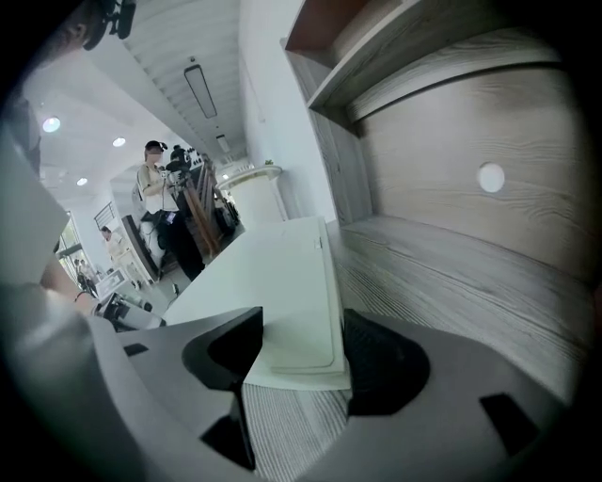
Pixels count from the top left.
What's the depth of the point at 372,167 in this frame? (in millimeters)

It's 344 mm away.

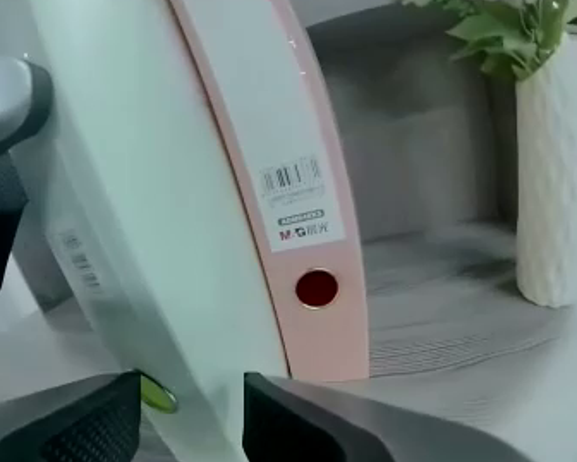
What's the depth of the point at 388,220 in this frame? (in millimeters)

It's 410 mm away.

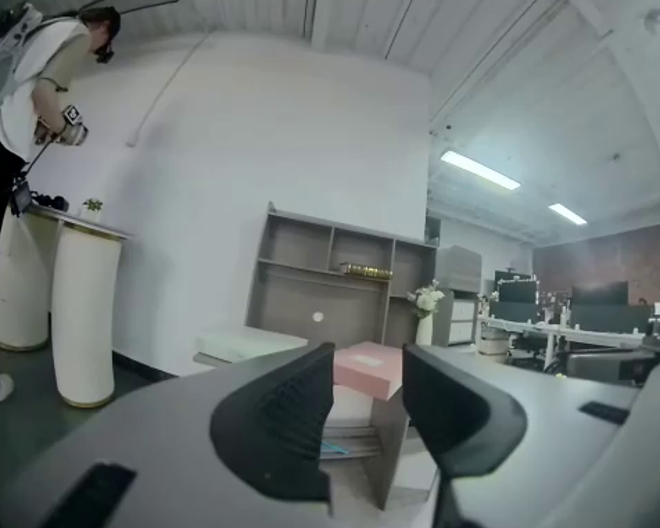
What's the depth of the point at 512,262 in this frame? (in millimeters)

It's 3994 mm away.

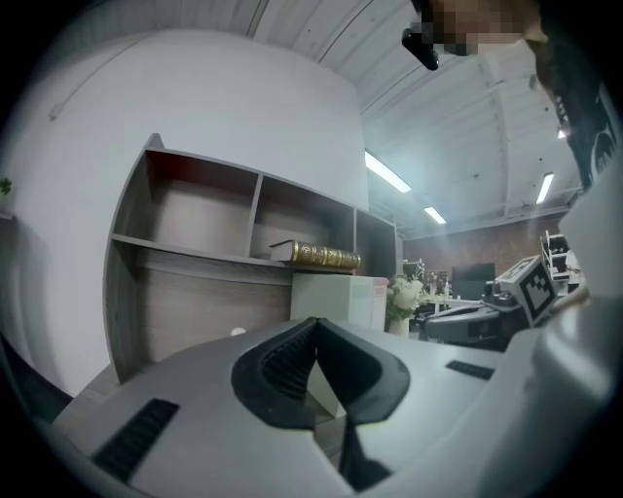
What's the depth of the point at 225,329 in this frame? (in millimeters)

It's 353 mm away.

